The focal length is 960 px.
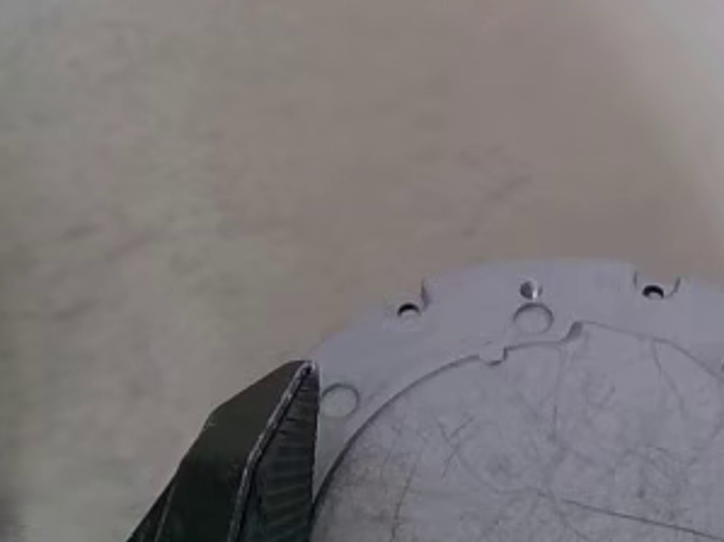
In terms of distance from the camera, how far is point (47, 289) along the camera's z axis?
0.548 feet

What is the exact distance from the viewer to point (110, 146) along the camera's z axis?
18.7cm

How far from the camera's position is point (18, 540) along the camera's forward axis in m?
0.138

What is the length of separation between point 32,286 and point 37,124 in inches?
1.71

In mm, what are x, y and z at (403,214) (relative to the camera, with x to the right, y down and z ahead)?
(7, -10, 162)

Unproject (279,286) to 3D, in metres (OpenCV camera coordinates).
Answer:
(-0.013, 0.002, 0.157)

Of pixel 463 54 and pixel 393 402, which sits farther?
pixel 463 54

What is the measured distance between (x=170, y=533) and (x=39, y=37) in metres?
0.167

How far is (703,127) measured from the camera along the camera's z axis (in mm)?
161

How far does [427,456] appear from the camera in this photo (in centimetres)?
9.6

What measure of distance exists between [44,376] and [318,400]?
0.234 ft

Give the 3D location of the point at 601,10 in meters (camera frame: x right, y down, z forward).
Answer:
(0.047, -0.052, 0.183)

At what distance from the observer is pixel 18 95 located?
0.203 m

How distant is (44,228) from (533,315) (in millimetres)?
104

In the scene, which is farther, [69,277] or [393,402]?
[69,277]

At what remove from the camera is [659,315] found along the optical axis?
0.339ft

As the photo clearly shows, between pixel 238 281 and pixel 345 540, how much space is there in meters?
0.073

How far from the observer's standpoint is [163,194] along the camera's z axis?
0.176 m

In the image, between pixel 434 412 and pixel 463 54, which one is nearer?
pixel 434 412

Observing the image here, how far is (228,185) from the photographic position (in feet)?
0.571

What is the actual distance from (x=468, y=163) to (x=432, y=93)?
0.020 metres
